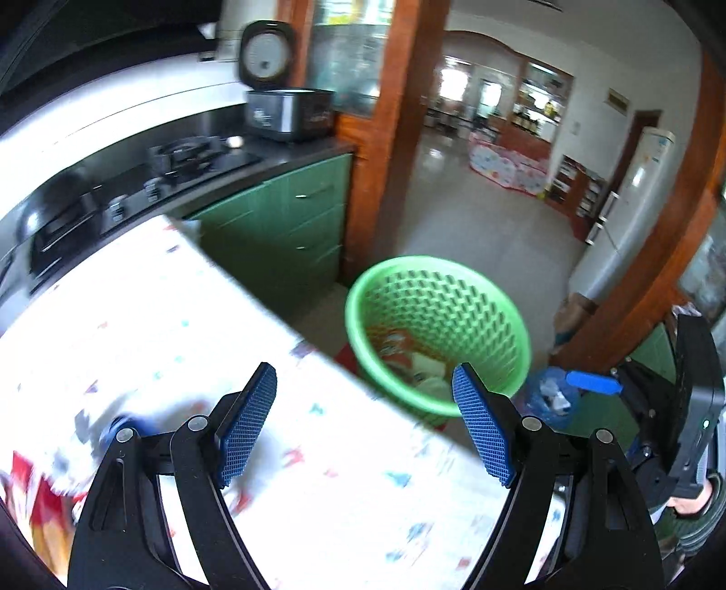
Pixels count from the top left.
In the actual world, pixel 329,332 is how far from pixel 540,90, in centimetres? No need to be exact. 497
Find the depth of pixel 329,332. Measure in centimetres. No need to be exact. 122
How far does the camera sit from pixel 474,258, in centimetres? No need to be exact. 191
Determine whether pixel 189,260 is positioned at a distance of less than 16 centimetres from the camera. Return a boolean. False
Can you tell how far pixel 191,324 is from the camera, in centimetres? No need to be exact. 29
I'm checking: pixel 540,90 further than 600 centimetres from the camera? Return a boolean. False
